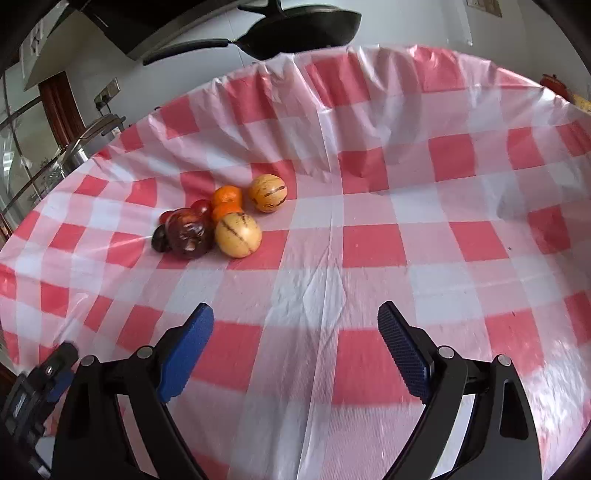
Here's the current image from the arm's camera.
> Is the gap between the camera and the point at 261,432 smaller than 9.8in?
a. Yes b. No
a.
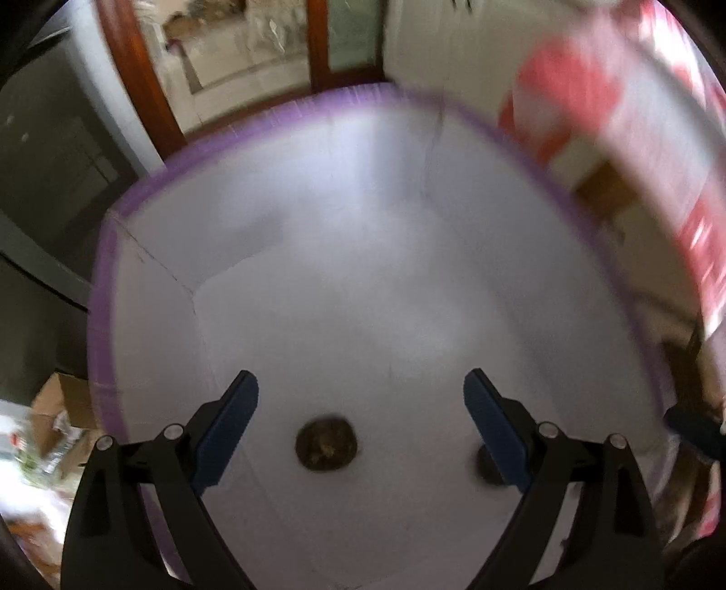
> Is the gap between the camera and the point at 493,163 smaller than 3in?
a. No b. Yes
a.
